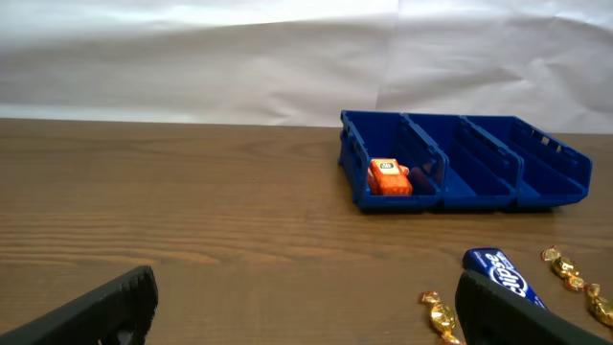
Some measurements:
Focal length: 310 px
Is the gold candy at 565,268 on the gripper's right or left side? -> Right
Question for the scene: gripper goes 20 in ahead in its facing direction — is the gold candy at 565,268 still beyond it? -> No
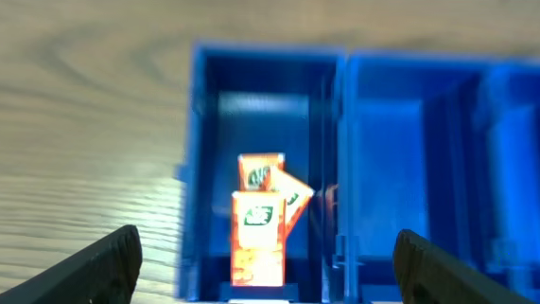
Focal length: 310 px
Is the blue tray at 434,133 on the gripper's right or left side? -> Right
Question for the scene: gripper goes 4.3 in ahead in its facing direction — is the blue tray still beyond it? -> Yes
